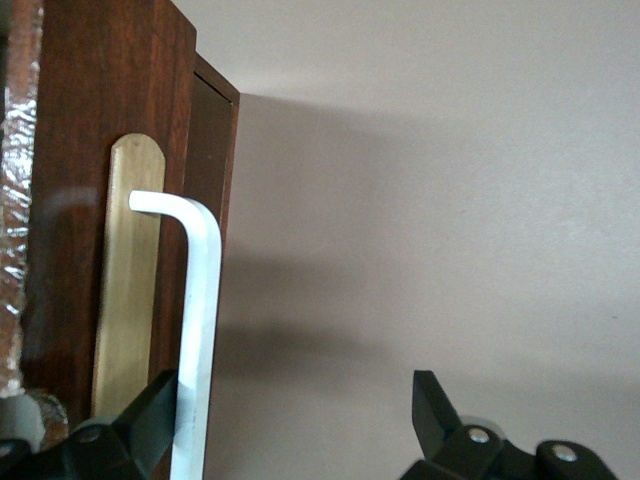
Of the handle near column 198, row 301 and pixel column 406, row 192, the one sitting further away is pixel column 406, row 192.
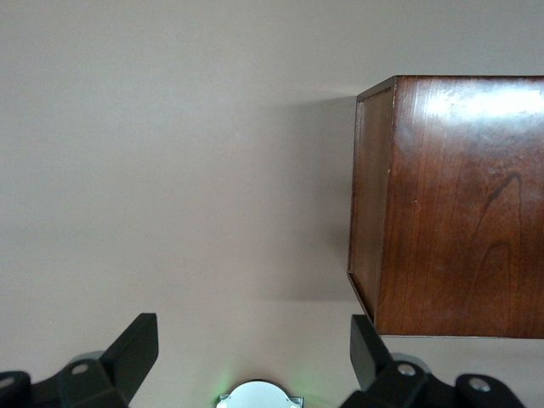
Of the box near column 459, row 205 and pixel column 29, row 66, the one sitting further away is pixel column 29, row 66.
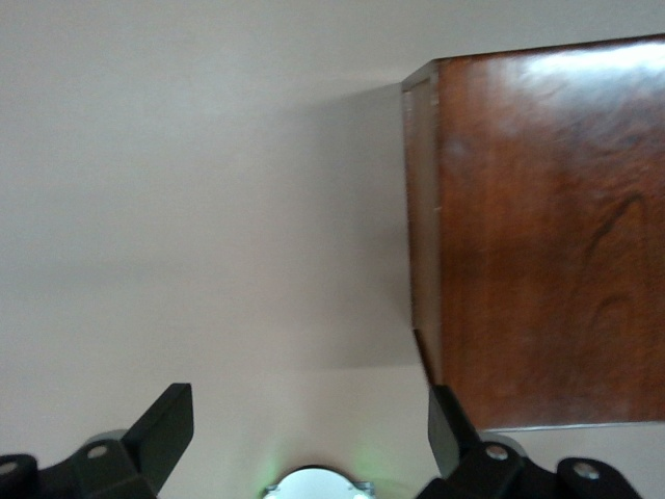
Of the box near column 540, row 229 and pixel column 148, row 291, the one sitting further away is pixel column 148, row 291.
